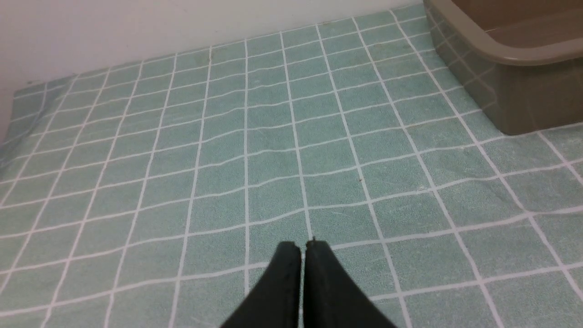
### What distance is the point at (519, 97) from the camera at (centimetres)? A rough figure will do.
30 cm

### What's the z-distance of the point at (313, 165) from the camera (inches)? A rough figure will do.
14 in

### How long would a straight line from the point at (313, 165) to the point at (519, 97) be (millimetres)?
162 mm

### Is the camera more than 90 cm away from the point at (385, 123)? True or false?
False

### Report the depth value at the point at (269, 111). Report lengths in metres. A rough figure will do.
0.43 m

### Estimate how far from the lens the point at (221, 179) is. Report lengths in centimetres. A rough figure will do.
36 cm

